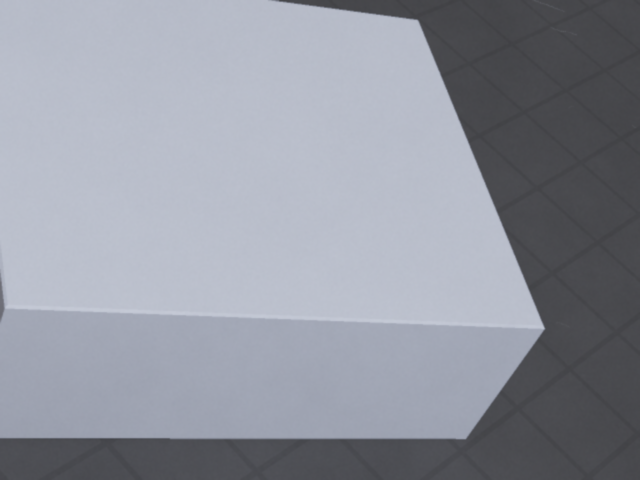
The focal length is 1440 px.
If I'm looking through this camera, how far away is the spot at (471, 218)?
52.4cm
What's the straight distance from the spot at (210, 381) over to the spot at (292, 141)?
9.6cm
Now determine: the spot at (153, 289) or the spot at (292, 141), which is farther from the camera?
the spot at (292, 141)
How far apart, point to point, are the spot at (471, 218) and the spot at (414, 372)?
6.3cm
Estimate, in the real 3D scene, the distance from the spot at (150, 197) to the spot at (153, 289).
4.0cm
